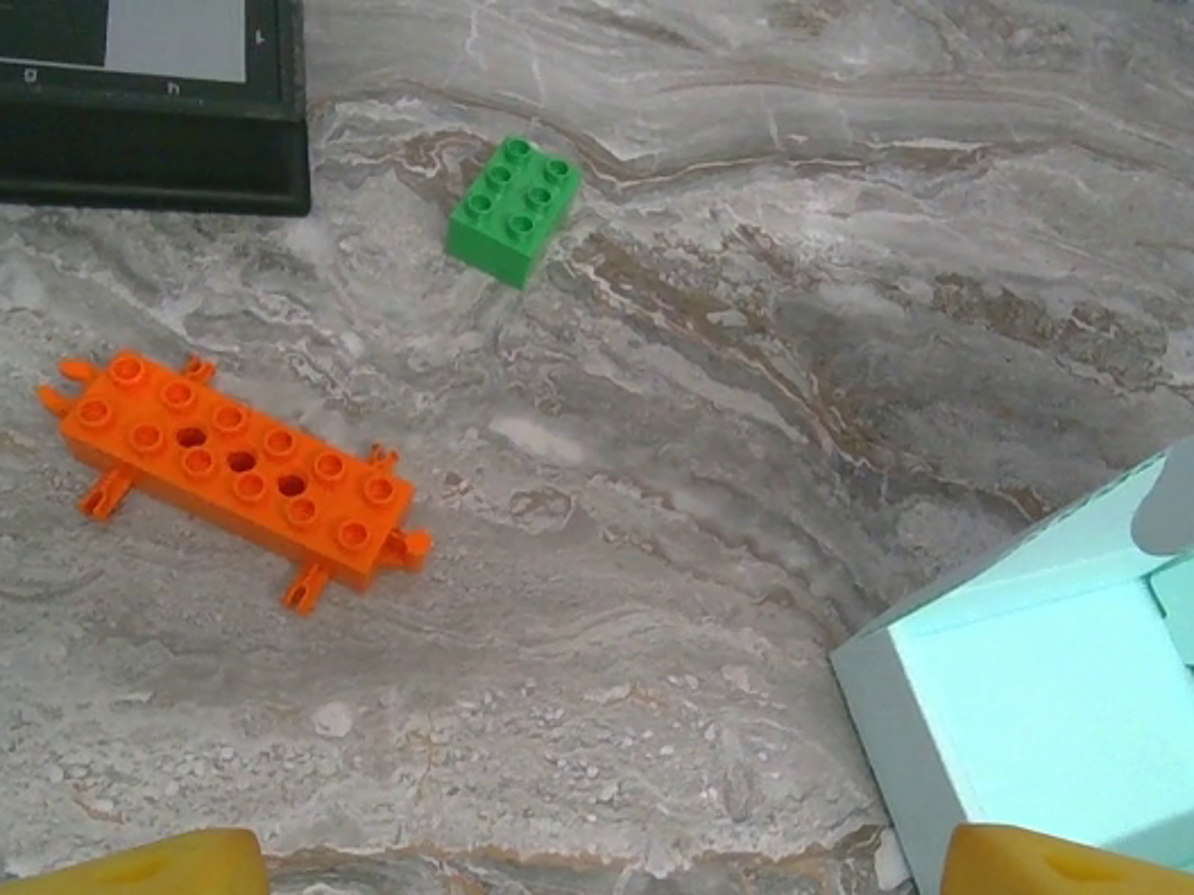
Which side of the orange block at 166,436, right or left as the camera sees it, would you poke so that it slides farther from the green studded plastic block at 510,214?
Right
If I want to set a napkin beside the green studded plastic block at 510,214 on the side away from the orange block at 166,436, which side of the green studded plastic block at 510,214 is that in the image, right or left?
Right
Suppose the photo is turned upside down. Does the green studded plastic block at 510,214 end up nearer the bottom than the orange block at 166,436?
Yes
Moving your eyes upward from the bottom of the picture, which do you hit first: the orange block at 166,436 or the green studded plastic block at 510,214?
The orange block
